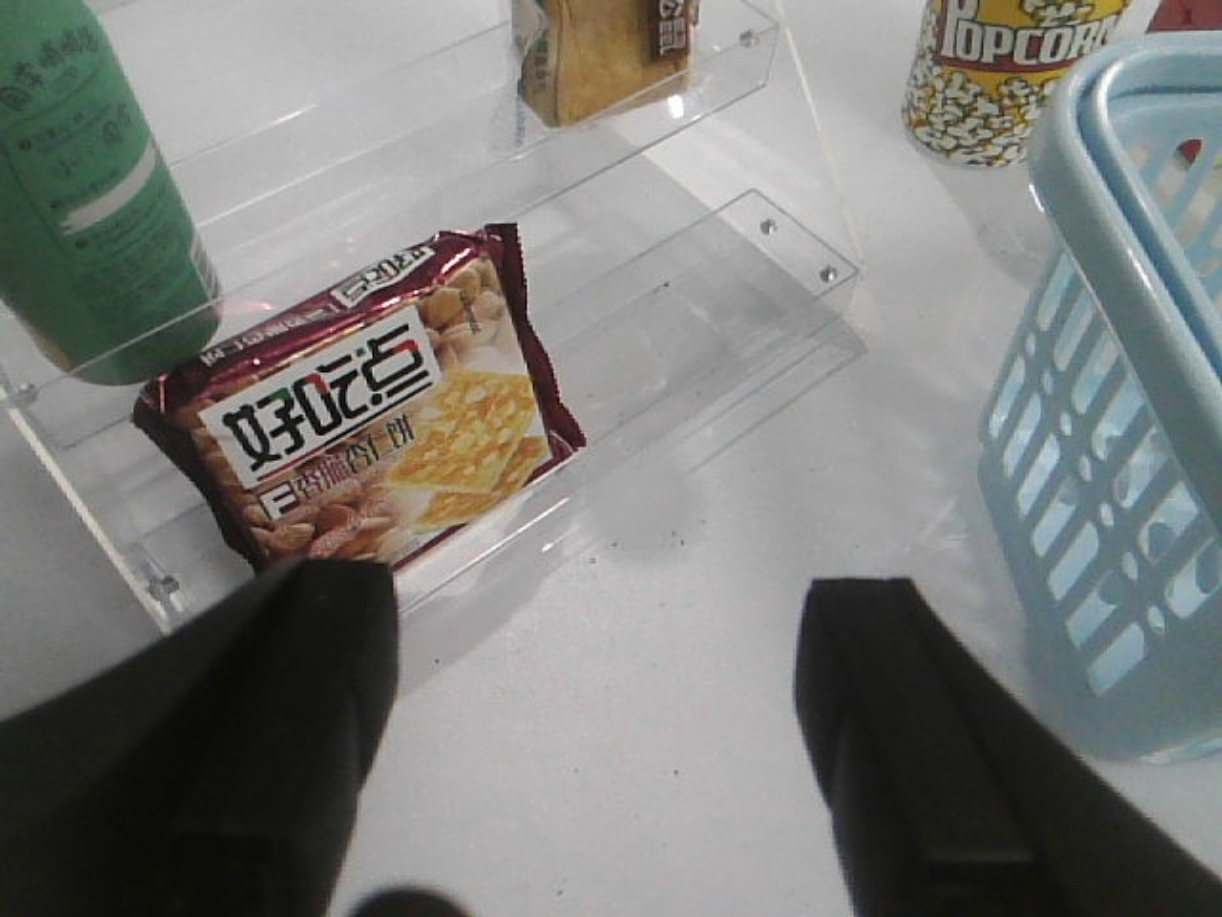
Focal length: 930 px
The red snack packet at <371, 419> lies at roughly 34.0 centimeters from the camera.
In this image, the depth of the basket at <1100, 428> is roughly 32.0 centimeters.
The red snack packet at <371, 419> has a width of 13.5 centimeters.
